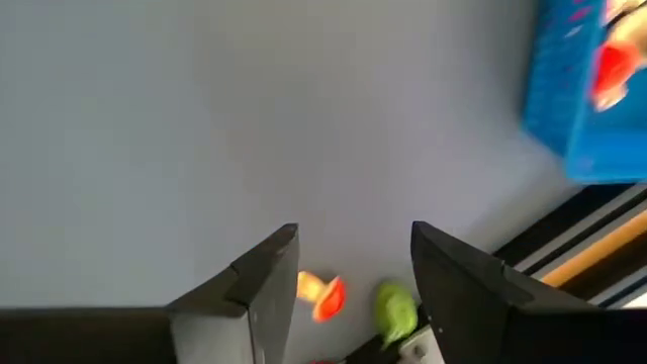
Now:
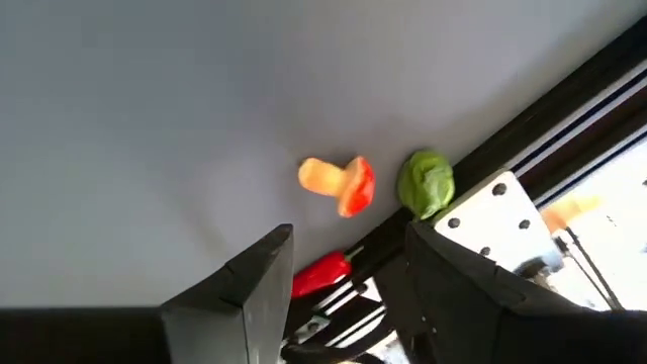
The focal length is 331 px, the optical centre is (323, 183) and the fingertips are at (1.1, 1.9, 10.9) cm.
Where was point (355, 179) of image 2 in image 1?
[326, 287]
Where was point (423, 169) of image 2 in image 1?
[387, 293]
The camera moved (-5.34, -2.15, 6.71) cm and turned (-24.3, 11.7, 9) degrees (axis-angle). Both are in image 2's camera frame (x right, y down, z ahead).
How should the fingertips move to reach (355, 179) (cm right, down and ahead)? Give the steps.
In image 1: (326, 287)
Lens distortion: small
Without the rotation = (326, 287) rotated by (24.3, -11.7, -9) degrees = (263, 147)
Parallax in x = 263 - 355 = -92 px
Pixels from centre = 263 - 323 = -60 px
Depth = (focal length * move right - pixels from centre * move ahead) / parallax = (331 * (-5.34) - (-60) * 6.71) / (-92) = (-1767.54 - (-402.6)) / (-92) = -1364.94 / (-92) = 14.8 cm
Right of the camera = (x - centre x) * depth / focal length = (355 - 323) * 14.8 / 331 = 1.4 cm
Down from the camera = (y - centre y) * depth / focal length = (179 - 183) * 14.8 / 331 = -0.2 cm
From the fingertips = (right, down, depth) - fingertips = (1.4, -0.2, 14.8) - (1.1, 1.9, 10.9) = (0.3, -2.1, 3.9) cm
Between the fingers? no
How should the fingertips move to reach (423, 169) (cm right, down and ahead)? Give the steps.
In image 1: (387, 293)
Lens distortion: small
Without the rotation = (387, 293) rotated by (24.3, -11.7, -9) degrees = (321, 143)
Parallax in x = 321 - 423 = -102 px
Pixels from centre = 321 - 323 = -2 px
Depth = (focal length * move right - pixels from centre * move ahead) / parallax = (331 * (-5.34) - (-2) * 6.71) / (-102) = (-1767.54 - (-13.42)) / (-102) = -1754.12 / (-102) = 17.2 cm
Right of the camera = (x - centre x) * depth / focal length = (423 - 323) * 17.2 / 331 = 5.2 cm
Down from the camera = (y - centre y) * depth / focal length = (169 - 183) * 17.2 / 331 = -0.7 cm
From the fingertips = (right, down, depth) - fingertips = (5.2, -0.7, 17.2) - (1.1, 1.9, 10.9) = (4.1, -2.6, 6.3) cm
Between the fingers? no
